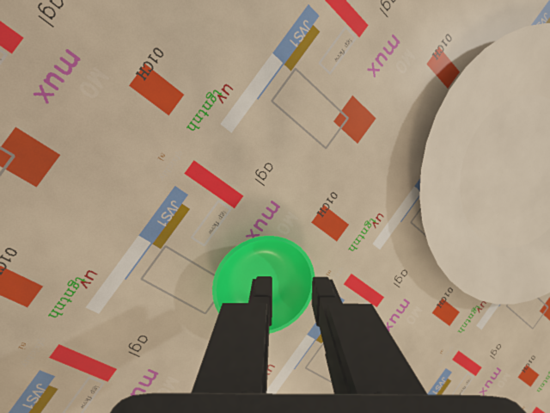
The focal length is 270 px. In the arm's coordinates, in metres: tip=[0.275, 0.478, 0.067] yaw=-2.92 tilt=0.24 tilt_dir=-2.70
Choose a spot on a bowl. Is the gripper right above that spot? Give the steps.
Bowl: at (266, 262)
Going straight down, the gripper lands at: (271, 257)
Gap right in the image ≈ -0.004 m
Gap up in the image ≈ -0.004 m
Image right, in the arm's axes = (cos(yaw), sin(yaw)) = (cos(-2.92), sin(-2.92)) = (-0.976, -0.220)
Image up, in the arm's axes = (-sin(yaw), cos(yaw)) = (0.220, -0.976)
Move = gap right × image right + gap up × image up = -0.004 × (-0.976, -0.220) + (-0.004) × (0.220, -0.976) = (0.003, 0.005) m
Goal = tip + move = (0.275, 0.478) + (0.003, 0.005) = (0.278, 0.483) m
Distance to move = √(0.003² + 0.005²) = 0.006 m
Lined up (within 0.02 m)? 0.006 < 0.02, so yes
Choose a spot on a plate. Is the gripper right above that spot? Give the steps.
Plate: at (493, 172)
Going straight down, the gripper lands at: (271, 257)
Gap right in the image ≈ 0.221 m
Gap up in the image ≈ 0.069 m
Image right, in the arm's axes = (cos(yaw), sin(yaw)) = (cos(-2.92), sin(-2.92)) = (-0.976, -0.220)
Image up, in the arm's axes = (-sin(yaw), cos(yaw)) = (0.220, -0.976)
Move = gap right × image right + gap up × image up = 0.221 × (-0.976, -0.220) + 0.069 × (0.220, -0.976) = (-0.201, -0.116) m
Goal = tip + move = (0.275, 0.478) + (-0.201, -0.116) = (0.074, 0.362) m
Distance to move = √((-0.201)² + (-0.116)²) = 0.232 m
Lined up (within 0.02 m)? 0.232 ≥ 0.02, so no
